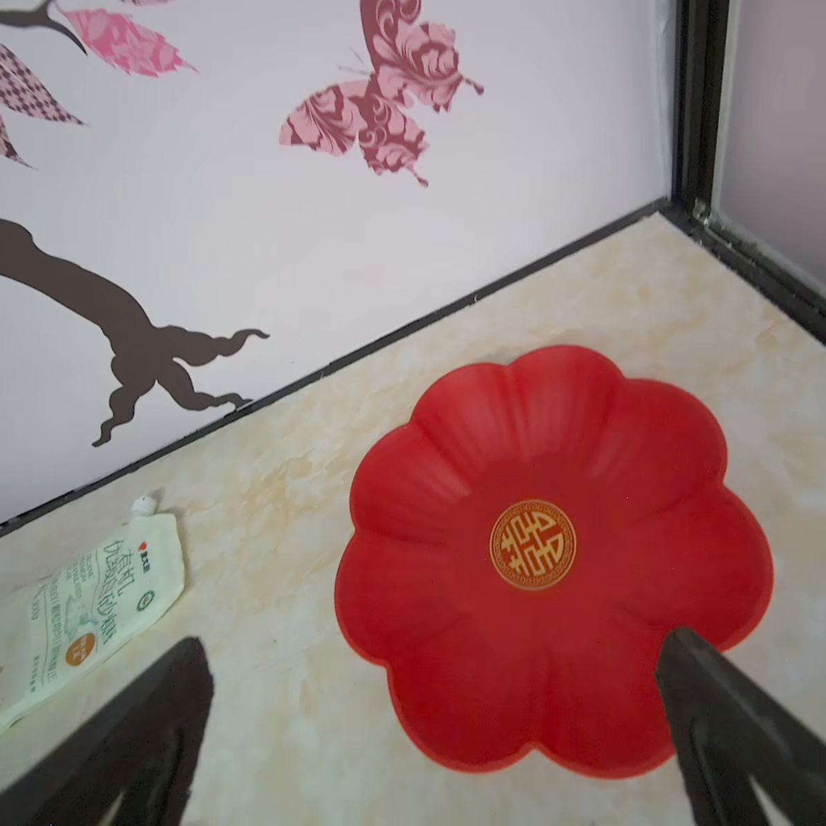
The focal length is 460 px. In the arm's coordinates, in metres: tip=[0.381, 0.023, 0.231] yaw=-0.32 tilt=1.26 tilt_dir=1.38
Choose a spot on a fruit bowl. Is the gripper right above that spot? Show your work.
Fruit bowl: at (506, 442)
Going straight down, the gripper lands at: (585, 789)
Offset right in the image ≈ -0.012 m
Offset up in the image ≈ 0.201 m
Image right, in the arm's axes = (cos(yaw), sin(yaw)) = (cos(-0.32), sin(-0.32)) = (0.949, -0.315)
Image up, in the arm's axes = (-sin(yaw), cos(yaw)) = (0.315, 0.949)
Move = offset right × image right + offset up × image up = -0.012 × (0.949, -0.315) + 0.201 × (0.315, 0.949) = (0.052, 0.195) m
New position = tip + move = (0.381, 0.023) + (0.052, 0.195) = (0.433, 0.218) m
Distance to move = √(0.052² + 0.195²) = 0.202 m
Lined up (within 0.02 m)? 0.202 ≥ 0.02, so no
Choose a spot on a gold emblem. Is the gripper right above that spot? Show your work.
Gold emblem: at (533, 544)
Going straight down, the gripper lands at: (585, 789)
Offset right in the image ≈ -0.006 m
Offset up in the image ≈ 0.124 m
Image right, in the arm's axes = (cos(yaw), sin(yaw)) = (cos(-0.32), sin(-0.32)) = (0.949, -0.315)
Image up, in the arm's axes = (-sin(yaw), cos(yaw)) = (0.315, 0.949)
Move = offset right × image right + offset up × image up = -0.006 × (0.949, -0.315) + 0.124 × (0.315, 0.949) = (0.033, 0.120) m
New position = tip + move = (0.381, 0.023) + (0.033, 0.120) = (0.414, 0.143) m
Distance to move = √(0.033² + 0.120²) = 0.124 m
Lined up (within 0.02 m)? 0.124 ≥ 0.02, so no
